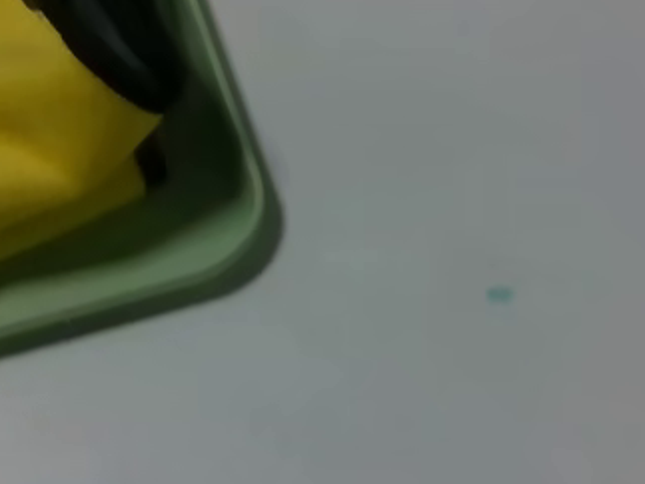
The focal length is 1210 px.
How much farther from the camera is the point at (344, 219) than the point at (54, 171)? 6 cm
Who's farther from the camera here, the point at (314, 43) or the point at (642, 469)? the point at (314, 43)
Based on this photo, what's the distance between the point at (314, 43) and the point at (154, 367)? 15 cm
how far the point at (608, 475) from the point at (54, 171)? 19 cm
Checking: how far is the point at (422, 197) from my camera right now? 43 cm
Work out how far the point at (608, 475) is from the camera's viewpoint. 37 cm
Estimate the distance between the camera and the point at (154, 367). 40 cm
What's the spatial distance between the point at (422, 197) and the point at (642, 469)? 12 cm
